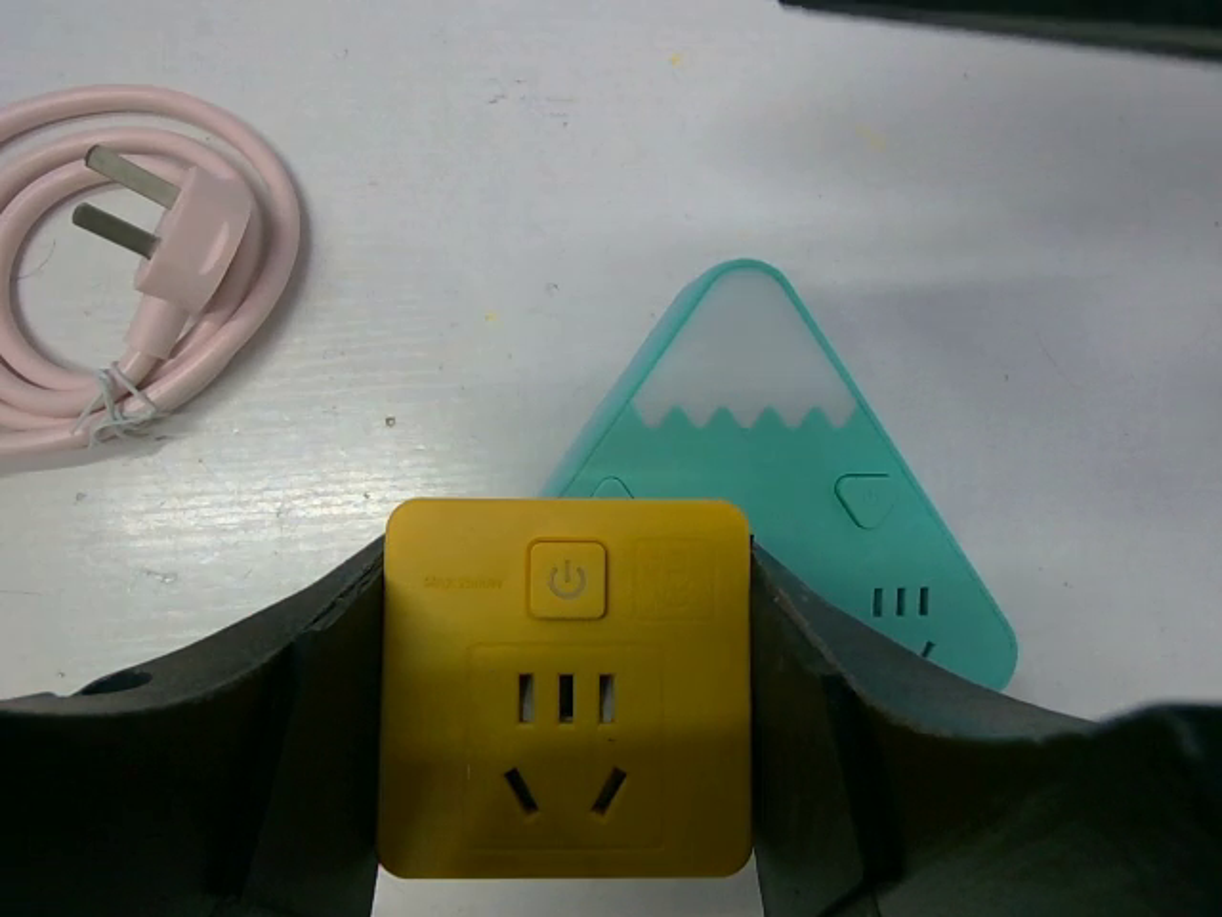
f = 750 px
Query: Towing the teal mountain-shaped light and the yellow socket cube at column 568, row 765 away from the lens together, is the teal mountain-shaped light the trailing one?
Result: no
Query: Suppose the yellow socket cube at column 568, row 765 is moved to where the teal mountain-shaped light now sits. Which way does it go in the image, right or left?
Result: right
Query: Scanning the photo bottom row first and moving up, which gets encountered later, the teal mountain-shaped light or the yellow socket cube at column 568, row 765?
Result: the teal mountain-shaped light
